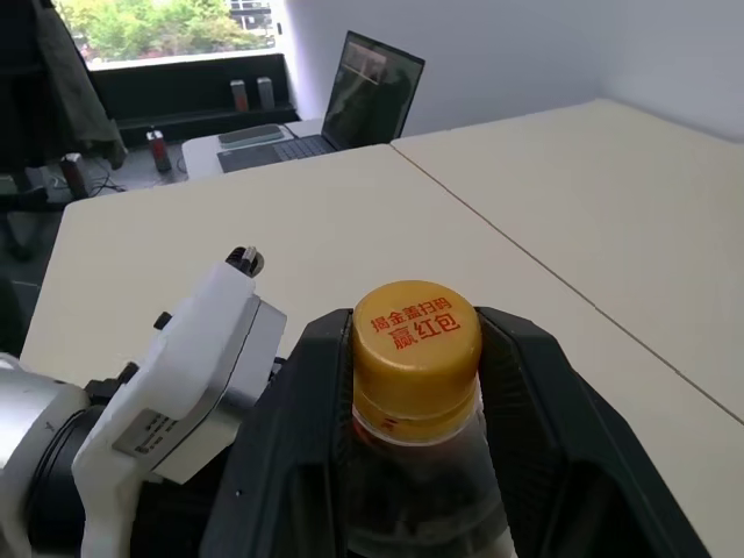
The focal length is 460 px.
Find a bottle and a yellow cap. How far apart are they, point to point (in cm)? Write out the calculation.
Bottle: pixel (424, 496), depth ≈ 10.0 cm
Yellow cap: pixel (416, 330), depth ≈ 8.8 cm
Difference in the image plane ≈ 3.8 cm
Depth difference = 10.0 - 8.8 = 1.2 cm
Total distance = sqrt(difference in the image plane^2 + depth difference^2) = sqrt(3.8^2 + 1.2^2) = 4.0 cm
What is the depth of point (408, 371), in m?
0.08
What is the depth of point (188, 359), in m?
0.10
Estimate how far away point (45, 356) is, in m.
0.34
